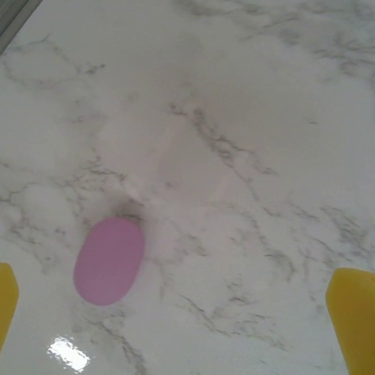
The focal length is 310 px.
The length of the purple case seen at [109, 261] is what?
2.4 in
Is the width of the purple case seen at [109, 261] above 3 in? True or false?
False
